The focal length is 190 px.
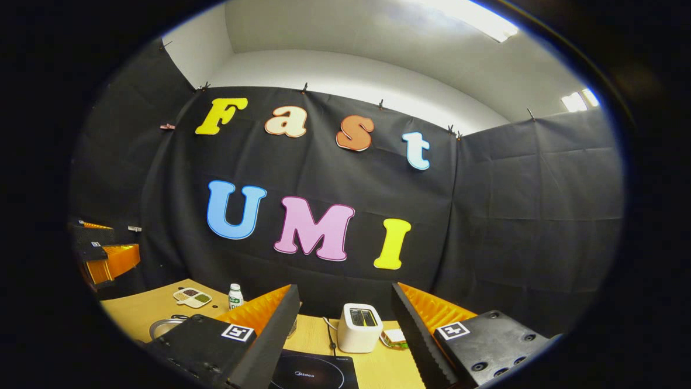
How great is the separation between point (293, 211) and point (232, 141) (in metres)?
0.61

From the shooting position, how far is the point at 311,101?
1129 mm

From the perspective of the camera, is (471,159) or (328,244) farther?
(471,159)

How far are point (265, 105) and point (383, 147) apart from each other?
84.4 centimetres

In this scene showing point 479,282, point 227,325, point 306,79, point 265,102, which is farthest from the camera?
point 306,79

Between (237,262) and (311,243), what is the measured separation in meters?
0.43

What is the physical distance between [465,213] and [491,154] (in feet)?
1.57

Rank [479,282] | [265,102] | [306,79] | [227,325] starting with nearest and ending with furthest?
[227,325]
[479,282]
[265,102]
[306,79]

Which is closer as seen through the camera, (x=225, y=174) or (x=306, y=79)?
(x=225, y=174)

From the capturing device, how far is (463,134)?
1.31m

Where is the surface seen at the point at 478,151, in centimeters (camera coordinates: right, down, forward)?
(92.1, -34.9, 104.5)

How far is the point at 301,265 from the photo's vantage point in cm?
88.0

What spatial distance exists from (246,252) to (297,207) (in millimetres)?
389

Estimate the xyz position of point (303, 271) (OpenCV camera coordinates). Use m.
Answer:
(-0.218, 0.446, 0.874)

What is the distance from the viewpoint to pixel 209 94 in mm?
897

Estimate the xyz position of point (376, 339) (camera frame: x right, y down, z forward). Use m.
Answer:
(0.102, 0.525, 0.428)

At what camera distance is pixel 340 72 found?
1413 millimetres

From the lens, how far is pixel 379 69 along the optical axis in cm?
164.4

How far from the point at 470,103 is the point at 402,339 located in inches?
131.16

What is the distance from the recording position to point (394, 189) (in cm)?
106.5

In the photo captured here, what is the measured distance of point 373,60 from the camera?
1667 mm

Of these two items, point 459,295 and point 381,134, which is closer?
point 459,295

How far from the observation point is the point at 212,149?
34.77 inches
